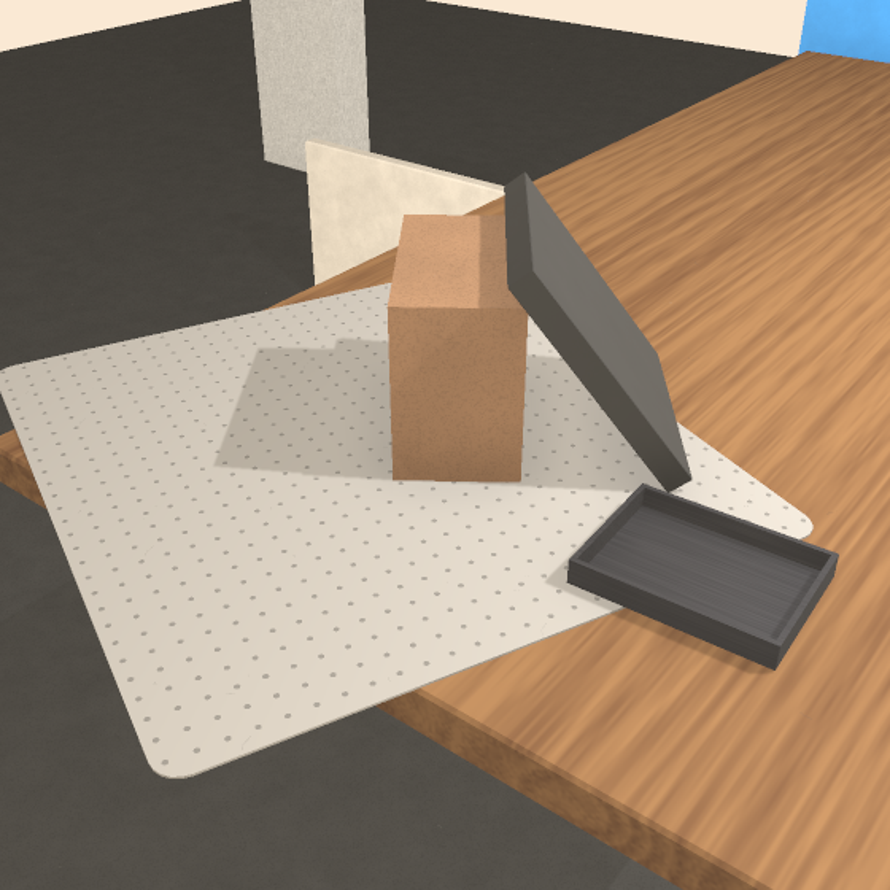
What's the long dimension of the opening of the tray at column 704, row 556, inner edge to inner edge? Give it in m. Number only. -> 0.104
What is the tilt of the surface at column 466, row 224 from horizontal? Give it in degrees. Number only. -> 0
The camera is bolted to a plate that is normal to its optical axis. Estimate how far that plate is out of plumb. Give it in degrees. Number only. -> 33
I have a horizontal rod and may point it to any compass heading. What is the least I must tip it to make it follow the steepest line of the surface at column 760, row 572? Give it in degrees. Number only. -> 0
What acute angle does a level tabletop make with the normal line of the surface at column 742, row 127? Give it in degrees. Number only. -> 90
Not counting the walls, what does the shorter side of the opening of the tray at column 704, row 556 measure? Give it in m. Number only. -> 0.076
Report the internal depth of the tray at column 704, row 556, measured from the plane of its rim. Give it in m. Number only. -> 0.012
